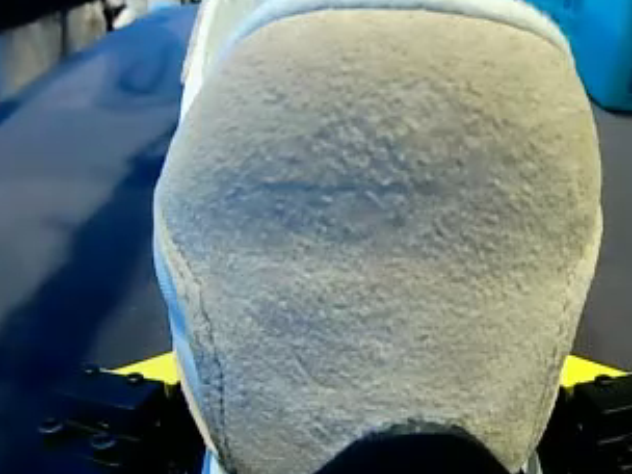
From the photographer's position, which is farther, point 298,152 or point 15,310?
point 15,310

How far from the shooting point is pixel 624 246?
179 mm

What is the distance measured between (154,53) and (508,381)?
21.36 inches

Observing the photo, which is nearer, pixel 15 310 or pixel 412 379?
pixel 412 379

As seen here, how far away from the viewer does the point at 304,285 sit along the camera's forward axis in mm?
59

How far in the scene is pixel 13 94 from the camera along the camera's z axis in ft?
1.366

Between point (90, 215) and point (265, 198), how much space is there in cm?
20.3

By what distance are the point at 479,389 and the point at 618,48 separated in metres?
0.367

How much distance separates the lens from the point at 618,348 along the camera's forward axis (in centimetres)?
13.5

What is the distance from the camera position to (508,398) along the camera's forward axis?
0.060 meters

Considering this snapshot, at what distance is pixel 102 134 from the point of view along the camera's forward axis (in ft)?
0.999

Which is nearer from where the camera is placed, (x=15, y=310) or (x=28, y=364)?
(x=28, y=364)

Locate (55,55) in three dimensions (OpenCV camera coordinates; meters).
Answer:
(-0.593, -0.375, 0.784)

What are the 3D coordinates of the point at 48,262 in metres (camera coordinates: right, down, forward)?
(-0.134, 0.016, 0.190)

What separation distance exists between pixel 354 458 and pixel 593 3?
1.401ft

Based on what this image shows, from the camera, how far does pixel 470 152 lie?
52 millimetres

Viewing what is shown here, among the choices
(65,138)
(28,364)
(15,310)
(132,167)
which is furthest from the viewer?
(65,138)

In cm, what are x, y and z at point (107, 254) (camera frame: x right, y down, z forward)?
(-10.1, 1.1, 19.5)

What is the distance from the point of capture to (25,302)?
0.554 feet

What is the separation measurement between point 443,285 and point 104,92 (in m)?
0.422

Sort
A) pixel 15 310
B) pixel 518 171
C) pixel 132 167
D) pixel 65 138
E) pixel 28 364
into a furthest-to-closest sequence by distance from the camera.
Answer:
pixel 65 138 > pixel 132 167 > pixel 15 310 > pixel 28 364 > pixel 518 171

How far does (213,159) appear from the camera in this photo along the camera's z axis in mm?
58

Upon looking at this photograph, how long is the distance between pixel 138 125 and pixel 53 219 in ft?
0.390
